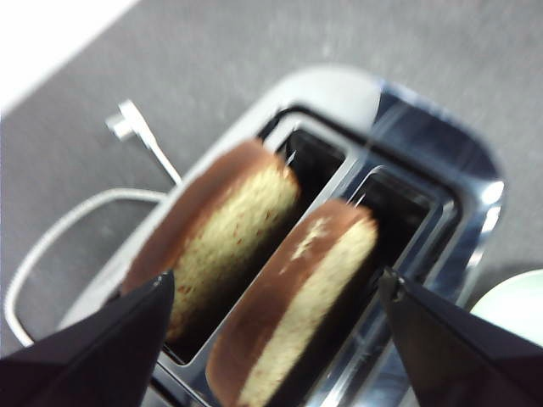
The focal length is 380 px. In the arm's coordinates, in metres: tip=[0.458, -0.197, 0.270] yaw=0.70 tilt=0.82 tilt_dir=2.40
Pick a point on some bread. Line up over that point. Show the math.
Bread: pixel (272, 324)
Where the gripper would land: (291, 313)
Error right in the image ~ -0.007 m
Error up in the image ~ -0.004 m
Image right, in the arm's axes = (cos(yaw), sin(yaw)) = (cos(0.70), sin(0.70)) = (0.765, 0.644)
Image up, in the arm's axes = (-sin(yaw), cos(yaw)) = (-0.644, 0.765)
Move = error right * image right + error up * image up = -0.007 * (0.765, 0.644) + (-0.004) * (-0.644, 0.765) = (-0.003, -0.008) m
New position = tip + move = (0.458, -0.197) + (-0.003, -0.008) = (0.455, -0.205) m
Distance to move = sqrt((-0.003)**2 + (-0.008)**2) = 0.009 m
Lined up to begin with (within 0.02 m)? 0.009 < 0.02, so yes
